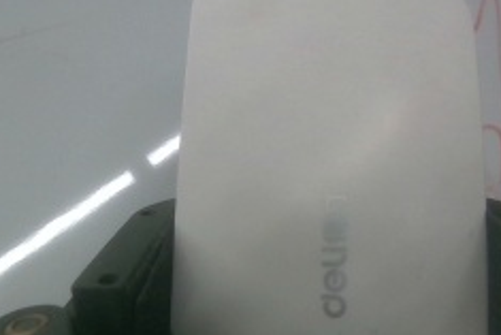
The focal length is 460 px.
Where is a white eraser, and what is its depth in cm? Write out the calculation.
Position in the image: (329, 306)
Endpoints: (178, 206), (482, 206)
Apparent size = 482 - 178 = 304 px
Physical size ~ 5.9 cm
Depth = focal length * physical size / apparent size = 460 * 5.9 / 304 = 8.9 cm
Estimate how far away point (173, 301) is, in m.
0.087
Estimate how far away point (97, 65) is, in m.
0.162
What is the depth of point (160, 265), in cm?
8.1
